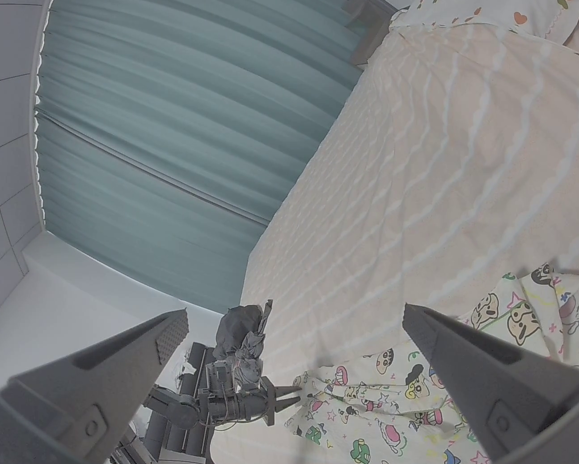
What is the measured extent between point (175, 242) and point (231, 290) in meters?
0.806

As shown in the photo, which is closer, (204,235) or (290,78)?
(290,78)

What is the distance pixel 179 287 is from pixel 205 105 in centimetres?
199.7

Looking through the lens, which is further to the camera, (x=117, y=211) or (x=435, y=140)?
(x=117, y=211)

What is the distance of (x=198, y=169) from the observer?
66.50 inches

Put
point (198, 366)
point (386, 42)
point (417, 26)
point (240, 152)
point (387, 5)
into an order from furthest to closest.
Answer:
point (198, 366), point (240, 152), point (387, 5), point (386, 42), point (417, 26)

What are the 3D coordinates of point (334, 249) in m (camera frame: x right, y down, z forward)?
(0.136, 0.055, 0.705)

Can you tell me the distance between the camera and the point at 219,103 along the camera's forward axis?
139.2 cm

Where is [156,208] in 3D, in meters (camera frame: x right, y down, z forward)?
(-1.184, -0.186, 1.884)

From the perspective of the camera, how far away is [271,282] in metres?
1.147

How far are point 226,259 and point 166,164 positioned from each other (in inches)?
41.05

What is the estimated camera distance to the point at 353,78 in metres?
1.308

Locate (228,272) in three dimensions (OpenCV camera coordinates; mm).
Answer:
(-617, 425, 2332)

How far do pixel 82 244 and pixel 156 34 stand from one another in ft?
8.039

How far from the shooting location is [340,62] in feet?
4.091

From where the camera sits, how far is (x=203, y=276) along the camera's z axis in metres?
2.372

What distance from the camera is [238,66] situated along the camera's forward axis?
1242mm

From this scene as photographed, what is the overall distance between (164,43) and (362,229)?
1.689m

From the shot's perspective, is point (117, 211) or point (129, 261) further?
point (129, 261)

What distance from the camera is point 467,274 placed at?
0.950 ft

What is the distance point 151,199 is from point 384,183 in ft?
6.340

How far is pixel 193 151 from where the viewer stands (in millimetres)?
1598

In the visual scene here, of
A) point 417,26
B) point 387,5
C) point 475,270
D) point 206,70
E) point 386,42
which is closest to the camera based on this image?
point 475,270
